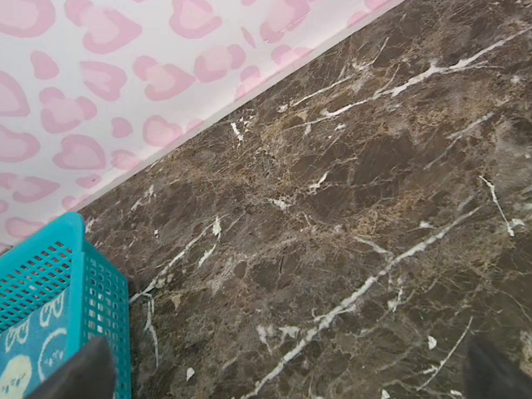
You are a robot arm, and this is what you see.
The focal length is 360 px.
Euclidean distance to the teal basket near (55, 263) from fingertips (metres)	0.427
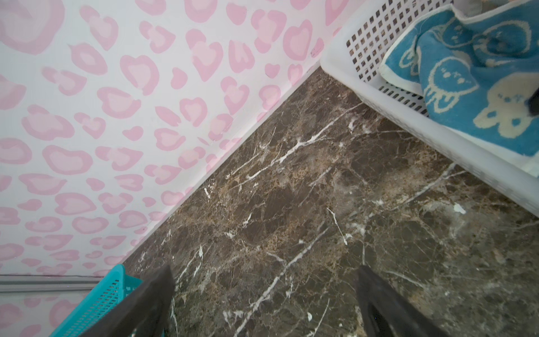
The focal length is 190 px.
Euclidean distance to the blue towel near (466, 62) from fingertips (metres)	0.340
